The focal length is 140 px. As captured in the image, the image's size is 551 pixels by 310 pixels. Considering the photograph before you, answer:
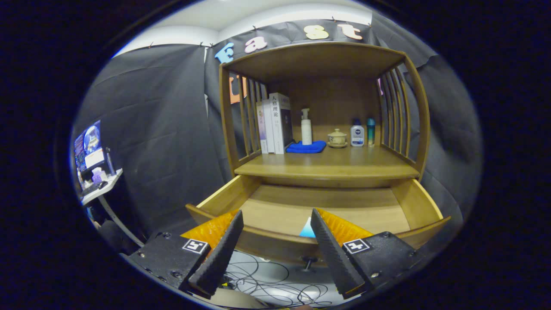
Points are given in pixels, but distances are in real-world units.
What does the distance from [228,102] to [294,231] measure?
1.387 feet

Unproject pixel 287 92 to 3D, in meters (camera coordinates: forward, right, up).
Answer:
(0.588, 0.040, 0.350)

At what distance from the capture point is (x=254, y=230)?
15.6 centimetres

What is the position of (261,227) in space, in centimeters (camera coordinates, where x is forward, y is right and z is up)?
(29.0, -4.2, -19.2)

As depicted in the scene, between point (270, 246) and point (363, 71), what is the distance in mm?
652

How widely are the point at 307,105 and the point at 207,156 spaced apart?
923 mm

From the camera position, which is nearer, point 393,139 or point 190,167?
point 393,139

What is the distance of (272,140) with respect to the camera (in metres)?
0.531

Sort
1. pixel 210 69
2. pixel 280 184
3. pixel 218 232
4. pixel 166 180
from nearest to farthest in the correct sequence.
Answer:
pixel 218 232, pixel 280 184, pixel 166 180, pixel 210 69

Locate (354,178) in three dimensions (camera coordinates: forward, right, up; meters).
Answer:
(0.278, 0.169, -0.057)

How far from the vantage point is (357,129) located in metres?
0.508

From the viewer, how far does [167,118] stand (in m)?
0.753

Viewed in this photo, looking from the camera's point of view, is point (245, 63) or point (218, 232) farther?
point (245, 63)

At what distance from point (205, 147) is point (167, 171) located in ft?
1.370

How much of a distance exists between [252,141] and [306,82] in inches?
15.72

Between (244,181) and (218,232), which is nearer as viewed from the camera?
(218,232)

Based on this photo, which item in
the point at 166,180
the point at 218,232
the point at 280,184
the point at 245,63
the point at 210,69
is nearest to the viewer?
the point at 218,232

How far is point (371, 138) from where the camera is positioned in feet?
1.676

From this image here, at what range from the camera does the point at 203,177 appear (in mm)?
1052

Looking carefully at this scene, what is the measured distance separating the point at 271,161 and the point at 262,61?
379 millimetres

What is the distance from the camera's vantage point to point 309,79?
52.8 centimetres

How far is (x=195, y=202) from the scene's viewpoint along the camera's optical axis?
0.990m

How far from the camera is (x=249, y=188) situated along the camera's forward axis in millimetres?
434
